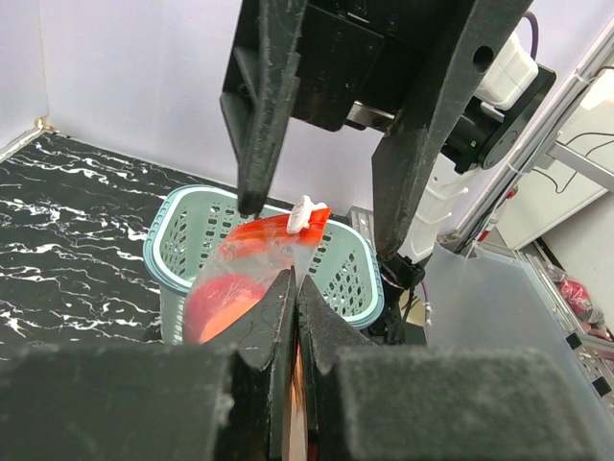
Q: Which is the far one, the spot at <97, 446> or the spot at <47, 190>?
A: the spot at <47, 190>
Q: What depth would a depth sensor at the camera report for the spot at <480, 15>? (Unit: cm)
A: 13.2 cm
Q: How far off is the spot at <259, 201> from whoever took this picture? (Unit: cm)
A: 12.2 cm
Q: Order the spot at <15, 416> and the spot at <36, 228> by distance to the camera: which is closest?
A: the spot at <15, 416>
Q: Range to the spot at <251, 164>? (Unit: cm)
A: 12.1 cm
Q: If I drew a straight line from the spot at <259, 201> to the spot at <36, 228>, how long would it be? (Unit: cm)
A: 64.2 cm
